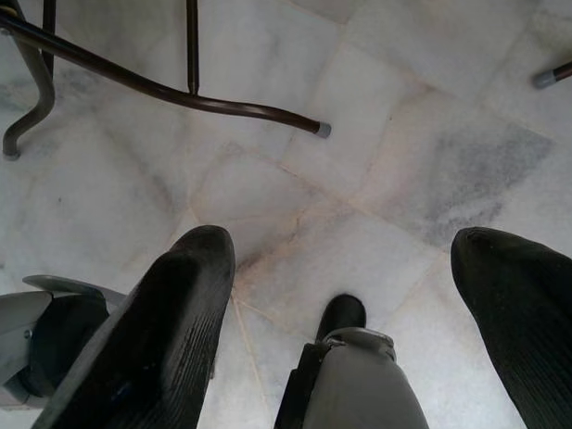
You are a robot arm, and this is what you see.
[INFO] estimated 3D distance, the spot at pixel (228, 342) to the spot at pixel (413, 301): 31.8 cm
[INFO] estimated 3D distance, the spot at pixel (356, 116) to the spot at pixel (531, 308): 64.1 cm
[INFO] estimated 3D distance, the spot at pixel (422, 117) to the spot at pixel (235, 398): 57.8 cm
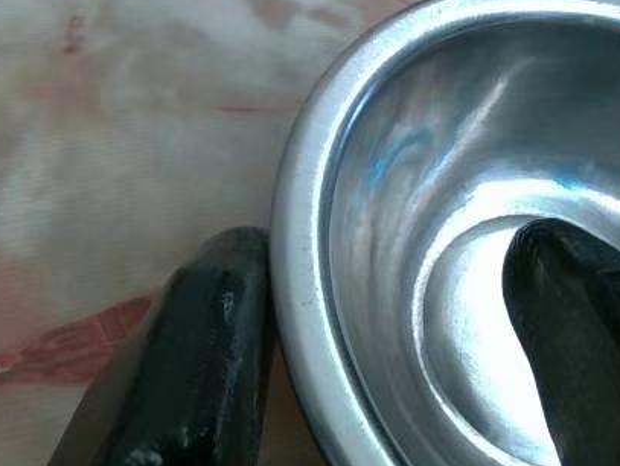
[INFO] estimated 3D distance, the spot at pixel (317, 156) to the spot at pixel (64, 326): 6.0 cm
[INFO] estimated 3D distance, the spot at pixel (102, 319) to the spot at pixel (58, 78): 6.2 cm
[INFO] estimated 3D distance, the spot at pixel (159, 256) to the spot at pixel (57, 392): 3.1 cm
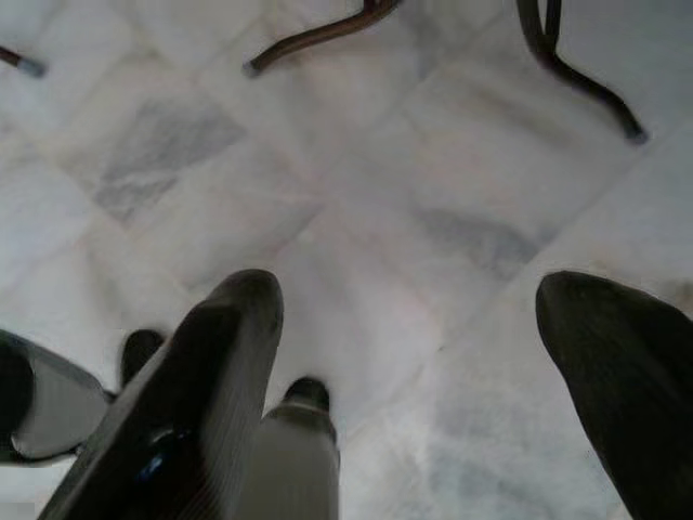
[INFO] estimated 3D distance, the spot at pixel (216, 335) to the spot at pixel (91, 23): 96.4 cm
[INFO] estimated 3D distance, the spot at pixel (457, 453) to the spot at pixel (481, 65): 61.5 cm
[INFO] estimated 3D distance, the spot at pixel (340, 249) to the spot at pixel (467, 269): 19.3 cm
